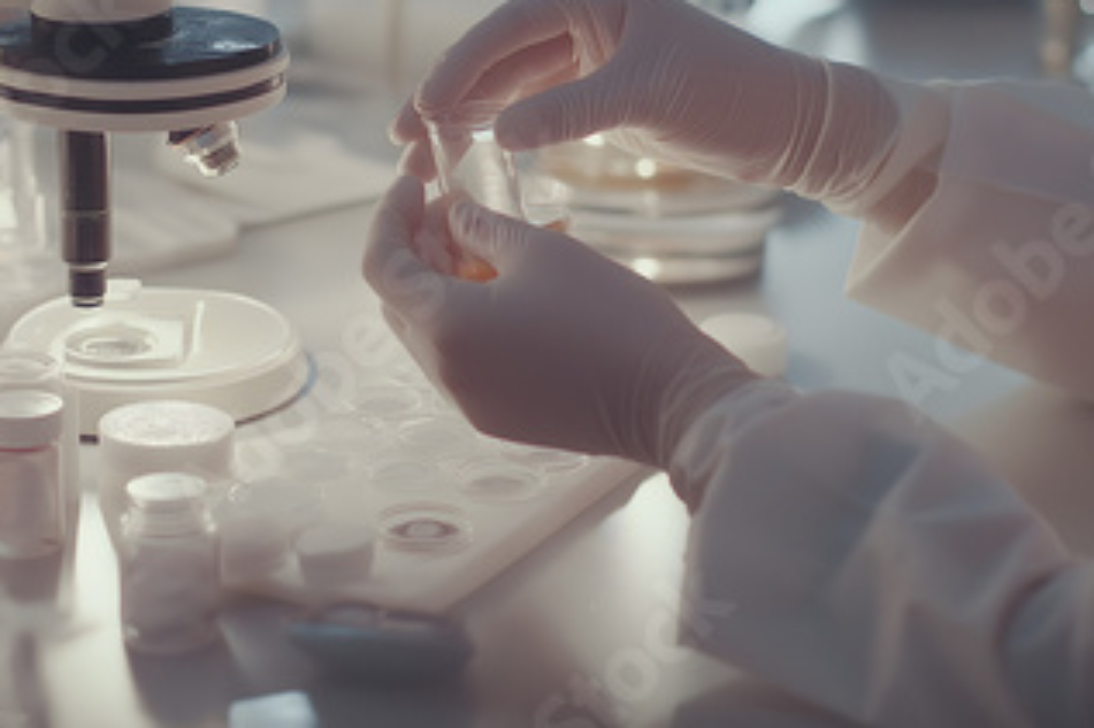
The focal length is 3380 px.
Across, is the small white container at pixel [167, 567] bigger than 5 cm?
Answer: no
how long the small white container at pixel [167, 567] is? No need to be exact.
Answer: around 6 cm
